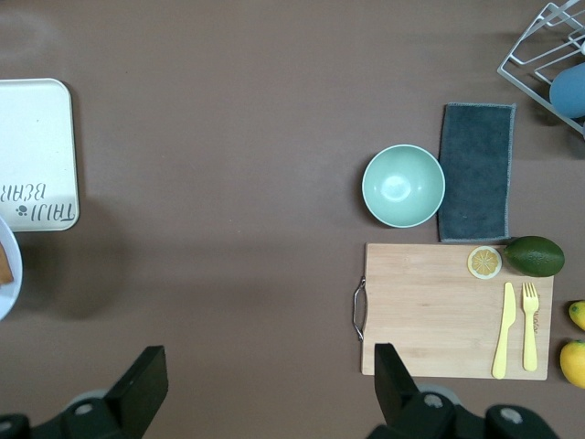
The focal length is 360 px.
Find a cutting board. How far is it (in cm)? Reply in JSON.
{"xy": [439, 302], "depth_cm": 61.8}
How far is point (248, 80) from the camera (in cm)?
60.8
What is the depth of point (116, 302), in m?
0.641
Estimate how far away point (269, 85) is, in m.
0.607
